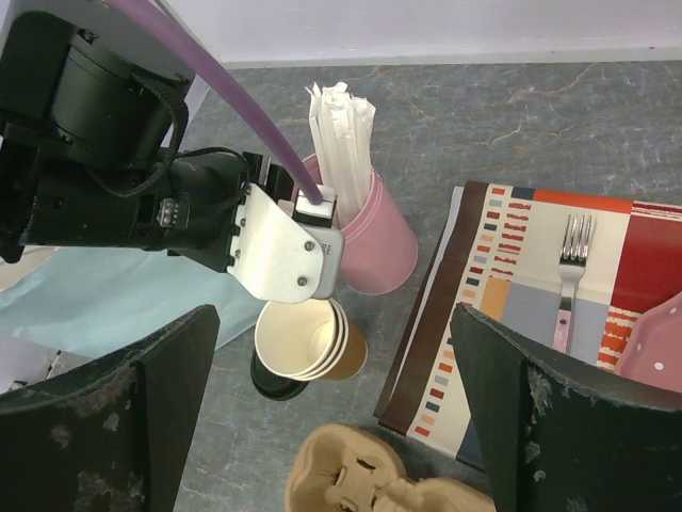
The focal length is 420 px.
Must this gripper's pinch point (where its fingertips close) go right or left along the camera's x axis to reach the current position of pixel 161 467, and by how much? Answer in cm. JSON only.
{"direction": "left", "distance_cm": 4.2}

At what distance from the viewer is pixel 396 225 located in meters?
0.437

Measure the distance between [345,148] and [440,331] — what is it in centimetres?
22.3

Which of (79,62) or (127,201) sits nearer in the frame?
(79,62)

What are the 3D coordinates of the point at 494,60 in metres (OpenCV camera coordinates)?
(0.217, -0.273, 0.575)

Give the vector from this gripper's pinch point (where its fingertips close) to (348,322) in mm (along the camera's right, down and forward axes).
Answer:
(12, 45, 271)

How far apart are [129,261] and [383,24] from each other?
1.660 feet

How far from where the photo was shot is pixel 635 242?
1.329 ft

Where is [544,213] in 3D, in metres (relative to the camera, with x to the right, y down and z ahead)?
(0.224, -0.047, 0.452)

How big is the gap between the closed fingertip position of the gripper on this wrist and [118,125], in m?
0.130

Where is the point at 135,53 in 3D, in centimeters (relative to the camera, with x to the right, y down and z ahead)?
(-8.5, -8.5, 17.3)

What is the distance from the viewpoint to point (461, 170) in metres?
0.528

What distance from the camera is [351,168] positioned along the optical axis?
0.389 m

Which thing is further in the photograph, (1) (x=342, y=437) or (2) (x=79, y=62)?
(1) (x=342, y=437)

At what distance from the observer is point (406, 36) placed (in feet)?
2.082

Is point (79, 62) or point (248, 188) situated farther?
point (248, 188)

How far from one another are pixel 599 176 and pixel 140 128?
1.508 feet

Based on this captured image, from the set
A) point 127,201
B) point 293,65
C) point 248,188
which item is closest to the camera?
point 127,201

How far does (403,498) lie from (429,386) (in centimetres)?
11.6

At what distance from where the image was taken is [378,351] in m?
0.478

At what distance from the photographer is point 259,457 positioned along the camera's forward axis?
48.8 cm

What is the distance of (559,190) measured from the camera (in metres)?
0.464

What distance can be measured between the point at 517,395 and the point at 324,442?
35.3cm

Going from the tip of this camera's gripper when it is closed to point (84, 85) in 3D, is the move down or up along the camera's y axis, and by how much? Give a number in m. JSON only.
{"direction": "up", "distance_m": 0.092}

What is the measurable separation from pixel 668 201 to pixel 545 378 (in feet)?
1.464

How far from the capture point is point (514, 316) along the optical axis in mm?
430

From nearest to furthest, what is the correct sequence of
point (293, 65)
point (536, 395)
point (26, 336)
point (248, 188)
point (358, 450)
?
1. point (536, 395)
2. point (248, 188)
3. point (358, 450)
4. point (26, 336)
5. point (293, 65)
